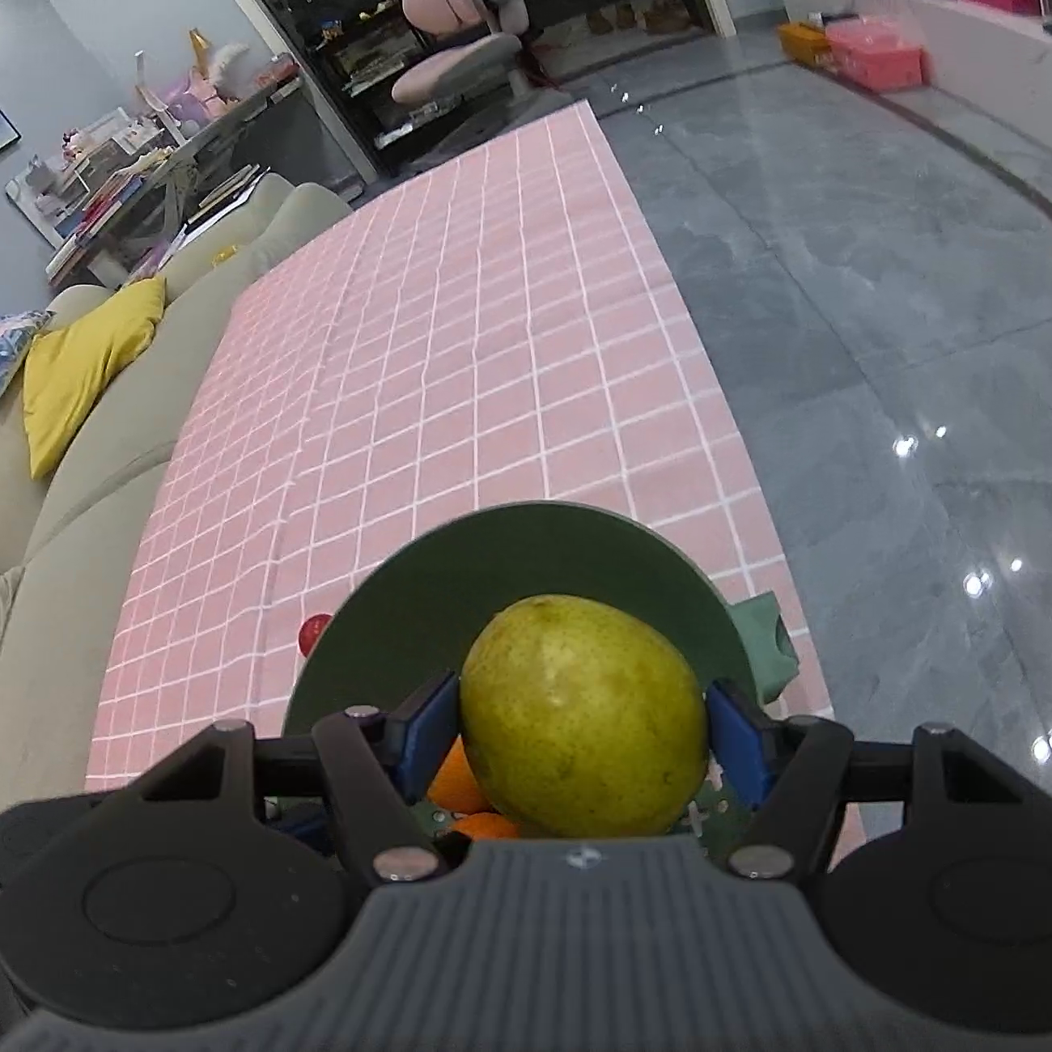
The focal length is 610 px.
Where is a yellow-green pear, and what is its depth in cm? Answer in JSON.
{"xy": [584, 717], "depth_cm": 11.3}
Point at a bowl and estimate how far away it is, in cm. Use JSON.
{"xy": [530, 551], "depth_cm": 25.3}
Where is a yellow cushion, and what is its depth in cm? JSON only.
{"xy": [85, 365], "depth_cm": 93.3}
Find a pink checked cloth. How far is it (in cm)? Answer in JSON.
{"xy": [449, 341], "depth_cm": 47.7}
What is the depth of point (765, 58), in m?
1.604
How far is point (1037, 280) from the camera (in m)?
0.754
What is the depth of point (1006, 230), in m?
0.830
